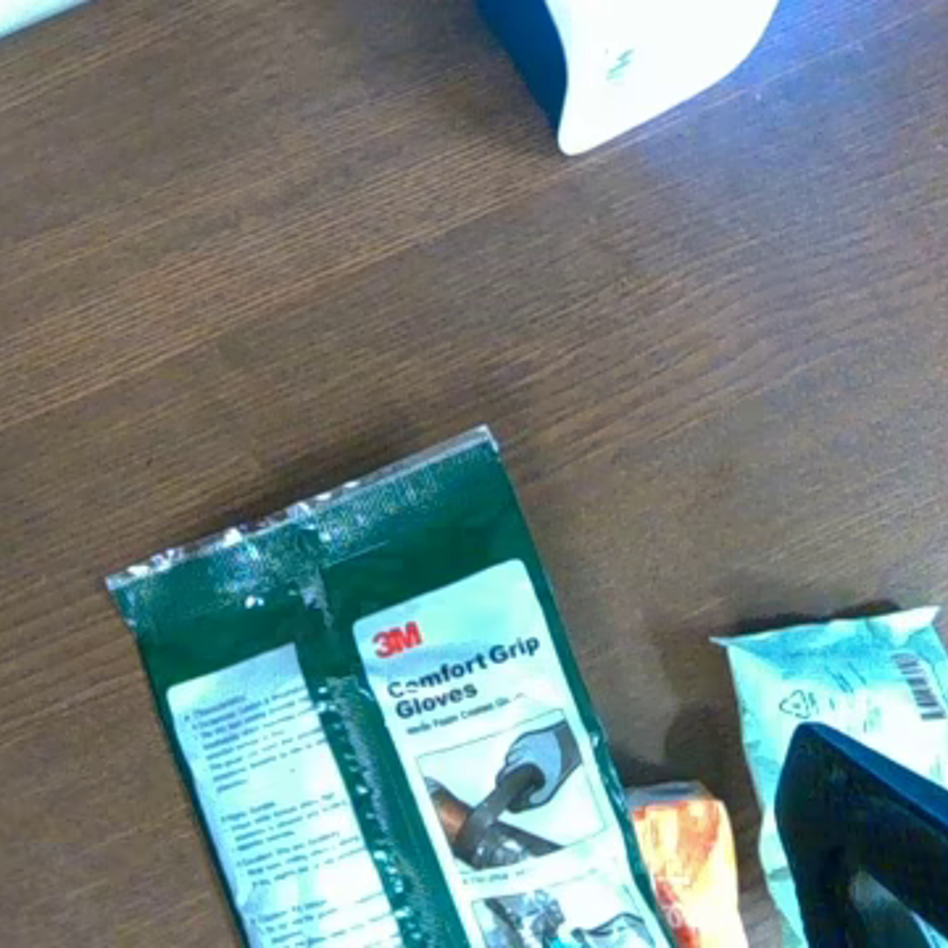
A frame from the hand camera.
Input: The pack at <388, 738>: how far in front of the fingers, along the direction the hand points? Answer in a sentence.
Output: Along the tool axis, the pack at <388, 738> sits beyond the tool tip by 0.137 meters.
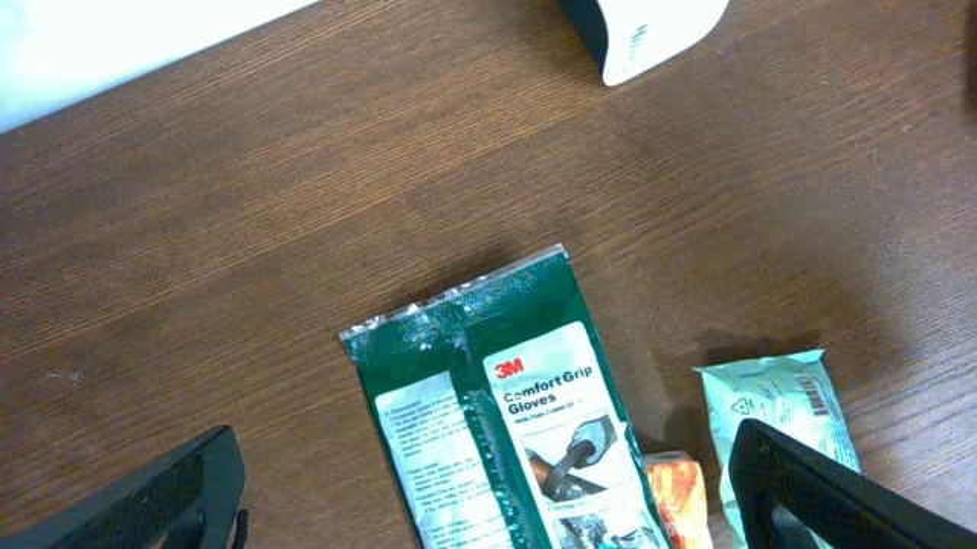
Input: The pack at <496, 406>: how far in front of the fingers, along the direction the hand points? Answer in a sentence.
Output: Along the tool axis, the pack at <496, 406> sits beyond the tool tip by 0.143 meters.
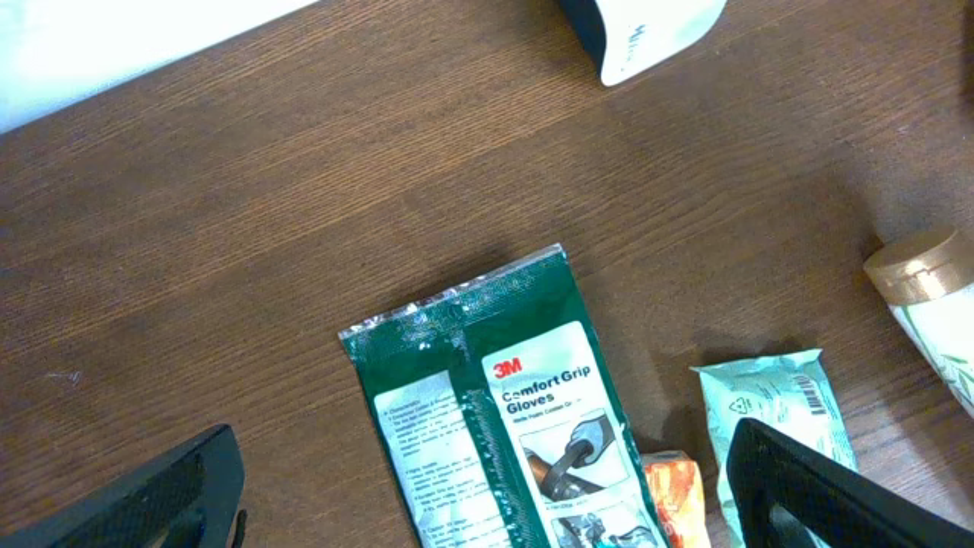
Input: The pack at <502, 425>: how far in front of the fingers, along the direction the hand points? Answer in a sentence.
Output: Along the tool axis, the pack at <502, 425> sits beyond the tool tip by 0.137 meters.
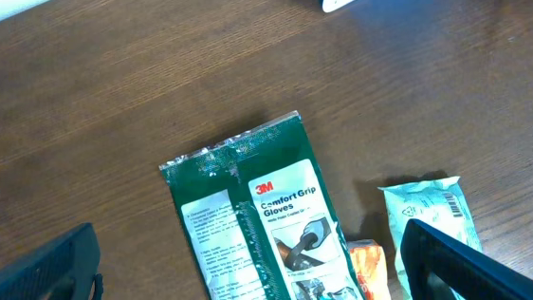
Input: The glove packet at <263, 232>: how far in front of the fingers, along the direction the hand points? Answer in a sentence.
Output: Along the tool axis, the glove packet at <263, 232> sits beyond the tool tip by 0.133 meters.
